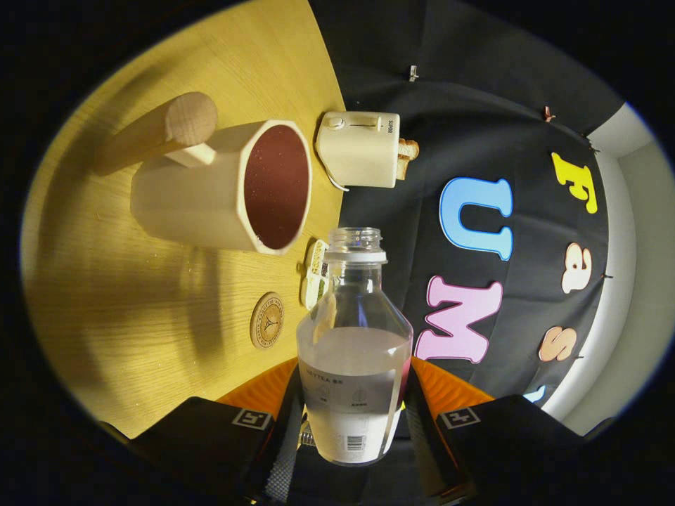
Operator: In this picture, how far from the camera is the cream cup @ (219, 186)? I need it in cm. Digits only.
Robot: 8.2
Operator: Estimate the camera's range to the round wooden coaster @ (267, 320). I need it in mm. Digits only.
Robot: 291
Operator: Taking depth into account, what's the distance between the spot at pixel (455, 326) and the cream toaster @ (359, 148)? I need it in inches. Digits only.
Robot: 27.5
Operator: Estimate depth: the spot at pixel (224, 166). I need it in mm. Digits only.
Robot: 80
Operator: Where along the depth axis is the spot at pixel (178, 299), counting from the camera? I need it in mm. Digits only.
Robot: 163
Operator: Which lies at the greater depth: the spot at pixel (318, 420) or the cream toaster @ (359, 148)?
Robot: cream toaster @ (359, 148)
